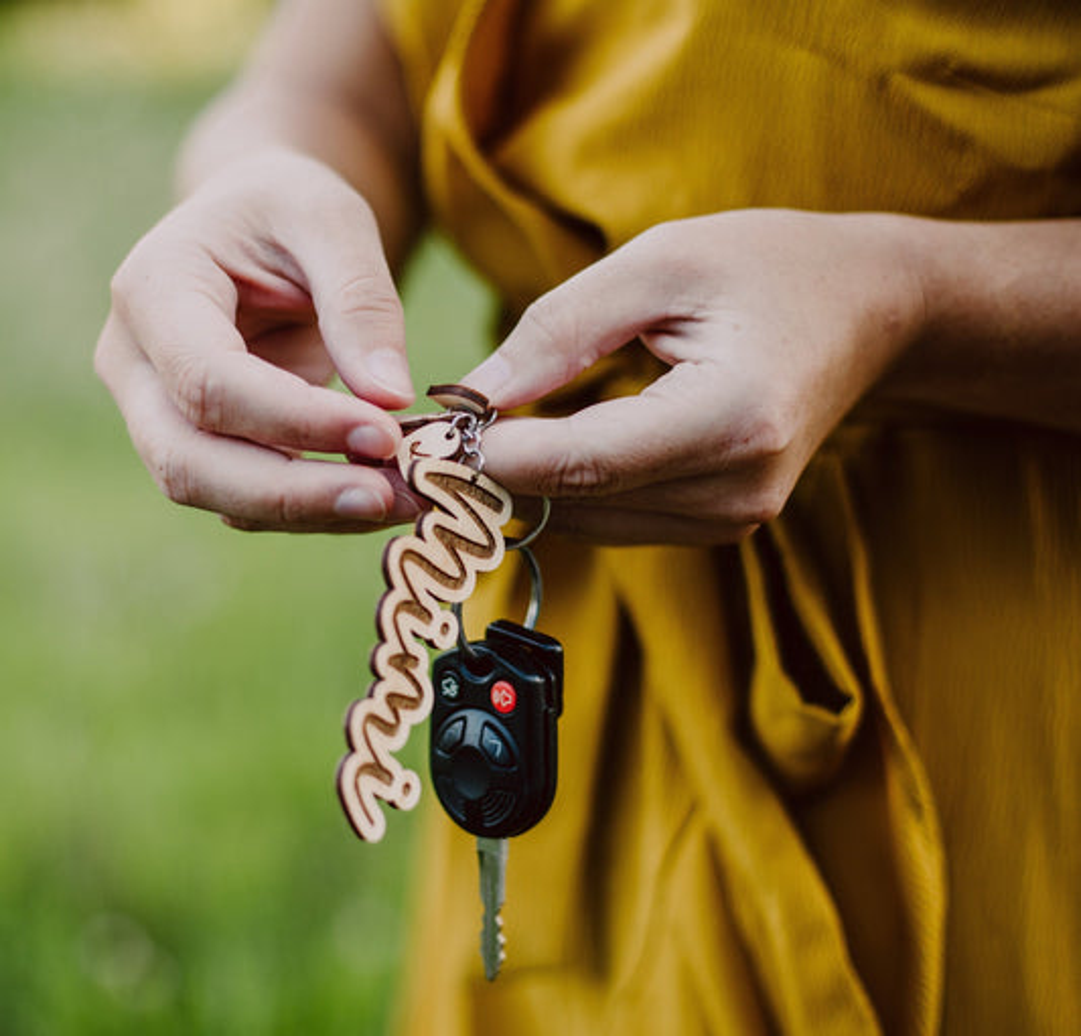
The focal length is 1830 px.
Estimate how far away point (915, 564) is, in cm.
55.8
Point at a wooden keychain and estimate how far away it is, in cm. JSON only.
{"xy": [422, 597], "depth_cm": 47.1}
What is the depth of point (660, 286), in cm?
49.7
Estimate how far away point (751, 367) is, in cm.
48.9
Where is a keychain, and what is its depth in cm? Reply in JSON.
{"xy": [467, 674], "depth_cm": 50.1}
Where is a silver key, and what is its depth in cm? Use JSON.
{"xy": [491, 901], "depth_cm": 50.7}
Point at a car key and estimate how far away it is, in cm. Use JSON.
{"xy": [495, 747], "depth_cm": 49.3}
